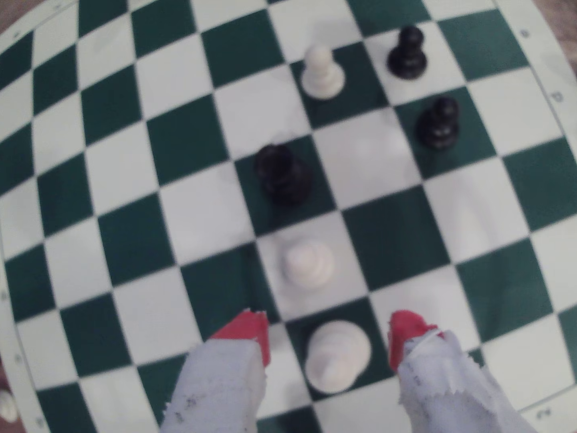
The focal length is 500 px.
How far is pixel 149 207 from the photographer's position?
0.216 meters

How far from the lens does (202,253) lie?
0.209 m

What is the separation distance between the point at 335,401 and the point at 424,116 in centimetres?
12.4

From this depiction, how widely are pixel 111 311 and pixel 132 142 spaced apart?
80mm

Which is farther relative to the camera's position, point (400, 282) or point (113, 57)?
point (113, 57)

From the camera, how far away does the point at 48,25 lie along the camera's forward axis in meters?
0.248

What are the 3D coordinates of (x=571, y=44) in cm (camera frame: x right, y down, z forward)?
(13.9, -8.9, 19.8)

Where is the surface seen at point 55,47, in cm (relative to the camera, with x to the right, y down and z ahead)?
(-14.4, -10.1, 24.3)

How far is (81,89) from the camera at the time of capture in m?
0.234

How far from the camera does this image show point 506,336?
0.603 feet

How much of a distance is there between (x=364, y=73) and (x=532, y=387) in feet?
0.518

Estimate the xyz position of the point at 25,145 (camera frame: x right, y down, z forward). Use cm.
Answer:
(-15.3, -4.1, 23.6)

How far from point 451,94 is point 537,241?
0.075 metres

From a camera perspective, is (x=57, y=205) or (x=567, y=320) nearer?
(x=567, y=320)

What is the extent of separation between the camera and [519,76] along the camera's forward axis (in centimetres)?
20.0

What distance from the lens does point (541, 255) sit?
186 millimetres

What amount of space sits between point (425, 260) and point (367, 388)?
58mm

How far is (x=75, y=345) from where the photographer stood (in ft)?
0.696

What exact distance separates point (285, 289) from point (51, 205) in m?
0.131

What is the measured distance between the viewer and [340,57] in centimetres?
21.3

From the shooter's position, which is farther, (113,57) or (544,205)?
(113,57)
